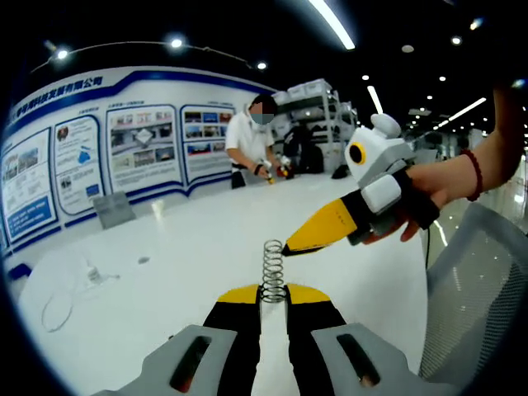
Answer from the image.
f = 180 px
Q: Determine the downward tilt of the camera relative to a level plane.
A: ~13°
